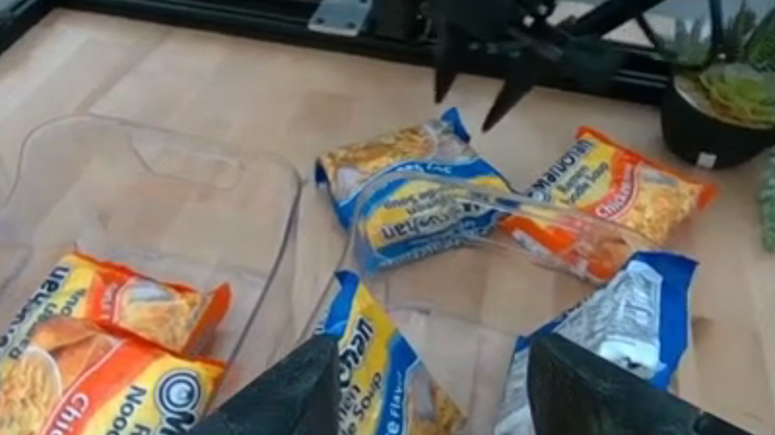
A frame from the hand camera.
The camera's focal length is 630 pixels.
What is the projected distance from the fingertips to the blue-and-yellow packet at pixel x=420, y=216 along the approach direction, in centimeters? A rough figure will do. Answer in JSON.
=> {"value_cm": 29}
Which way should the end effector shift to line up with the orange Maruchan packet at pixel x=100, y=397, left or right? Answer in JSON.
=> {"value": "left"}
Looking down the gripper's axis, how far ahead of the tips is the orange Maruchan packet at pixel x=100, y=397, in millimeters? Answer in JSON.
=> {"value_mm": 161}
